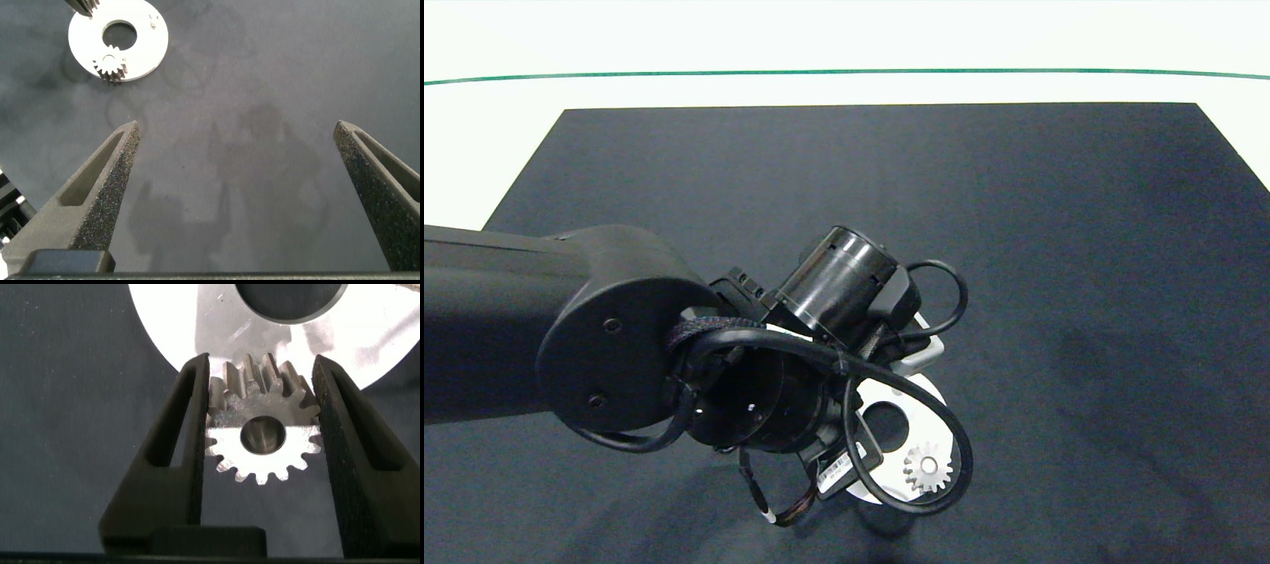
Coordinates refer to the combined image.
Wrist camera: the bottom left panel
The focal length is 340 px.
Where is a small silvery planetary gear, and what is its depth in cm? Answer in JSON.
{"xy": [261, 435], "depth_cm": 11.6}
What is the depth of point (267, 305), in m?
0.151
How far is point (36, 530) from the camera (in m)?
0.203
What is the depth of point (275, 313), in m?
0.153
